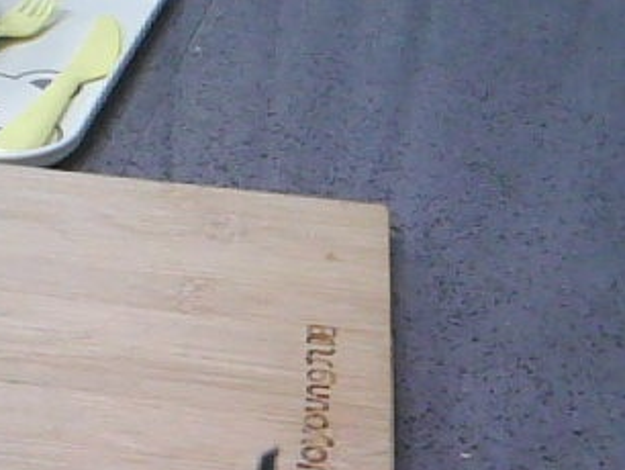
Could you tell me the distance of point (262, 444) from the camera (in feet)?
0.962

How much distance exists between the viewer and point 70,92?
1.599 feet

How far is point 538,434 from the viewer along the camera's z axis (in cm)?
33.5

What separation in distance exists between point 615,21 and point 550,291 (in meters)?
0.313

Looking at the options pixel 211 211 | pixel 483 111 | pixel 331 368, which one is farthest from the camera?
pixel 483 111

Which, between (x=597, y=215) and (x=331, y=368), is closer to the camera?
(x=331, y=368)

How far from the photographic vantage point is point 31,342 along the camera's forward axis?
1.045ft

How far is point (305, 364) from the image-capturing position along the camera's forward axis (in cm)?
32.5

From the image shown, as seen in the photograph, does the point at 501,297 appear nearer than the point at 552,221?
Yes

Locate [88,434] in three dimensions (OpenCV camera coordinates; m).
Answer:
(-0.066, 0.058, 0.288)

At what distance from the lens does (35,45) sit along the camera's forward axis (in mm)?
536

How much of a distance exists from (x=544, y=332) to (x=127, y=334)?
0.514 feet

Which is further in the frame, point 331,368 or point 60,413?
point 331,368

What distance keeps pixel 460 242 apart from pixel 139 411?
0.180 m

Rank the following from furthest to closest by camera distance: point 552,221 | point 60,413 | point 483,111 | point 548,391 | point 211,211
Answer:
point 483,111 → point 552,221 → point 211,211 → point 548,391 → point 60,413

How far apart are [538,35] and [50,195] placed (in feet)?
1.150

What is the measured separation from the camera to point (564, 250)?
0.431m

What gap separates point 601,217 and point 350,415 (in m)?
0.198

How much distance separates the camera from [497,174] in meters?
0.481

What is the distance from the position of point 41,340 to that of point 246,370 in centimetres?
6.7

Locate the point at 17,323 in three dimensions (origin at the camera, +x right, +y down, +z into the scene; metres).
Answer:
(-0.098, 0.029, 0.325)

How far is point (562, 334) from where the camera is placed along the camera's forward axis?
0.383 m

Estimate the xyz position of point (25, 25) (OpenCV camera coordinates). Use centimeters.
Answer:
(-15.6, -11.3, 54.5)
